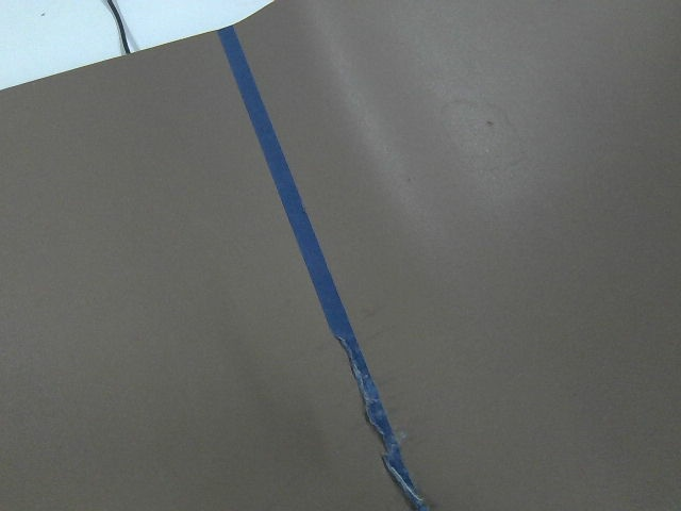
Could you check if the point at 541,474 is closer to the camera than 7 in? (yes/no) No
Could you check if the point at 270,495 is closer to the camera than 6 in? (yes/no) No
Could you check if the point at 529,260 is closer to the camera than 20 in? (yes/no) Yes
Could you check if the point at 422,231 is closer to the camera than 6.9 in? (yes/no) No
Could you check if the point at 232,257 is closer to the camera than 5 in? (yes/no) No
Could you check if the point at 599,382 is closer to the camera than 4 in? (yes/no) No
